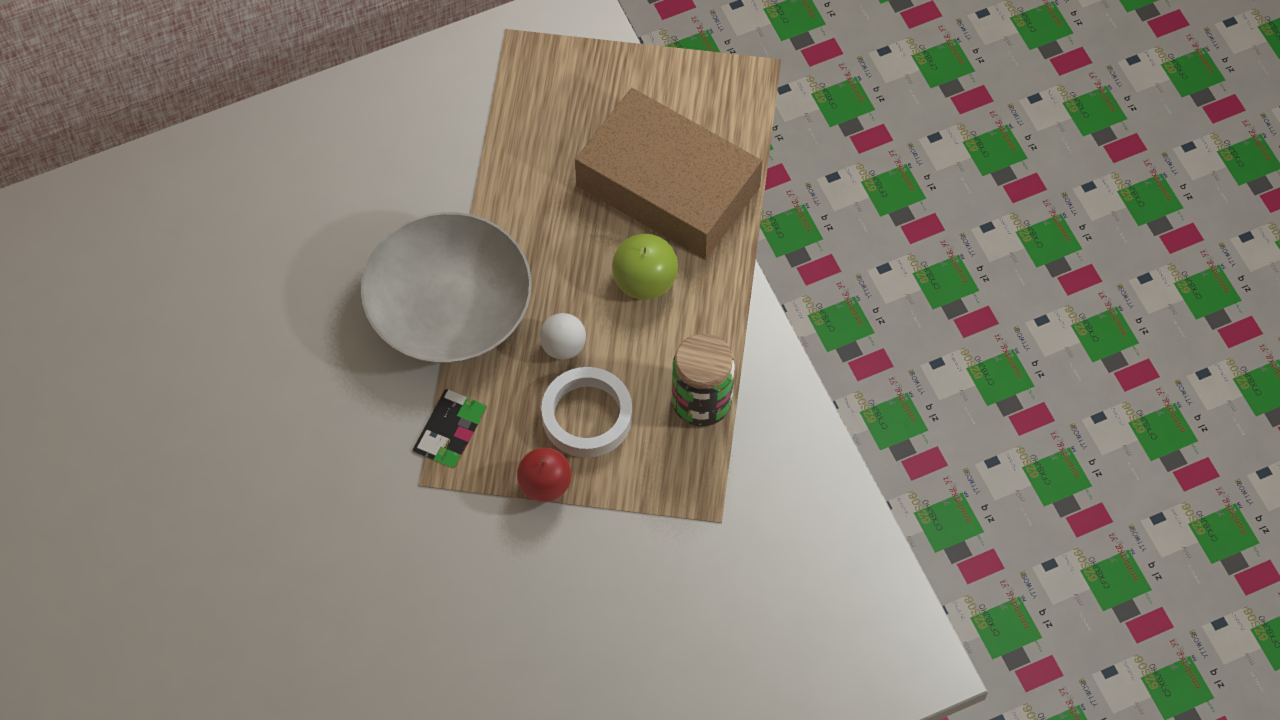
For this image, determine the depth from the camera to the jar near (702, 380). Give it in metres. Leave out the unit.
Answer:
2.70
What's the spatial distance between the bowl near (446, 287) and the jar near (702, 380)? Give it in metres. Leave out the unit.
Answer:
0.36
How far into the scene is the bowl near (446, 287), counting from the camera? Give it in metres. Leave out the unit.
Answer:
2.88
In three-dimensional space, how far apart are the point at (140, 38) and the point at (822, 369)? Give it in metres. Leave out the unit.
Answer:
1.16
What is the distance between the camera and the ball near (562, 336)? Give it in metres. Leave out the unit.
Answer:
2.80
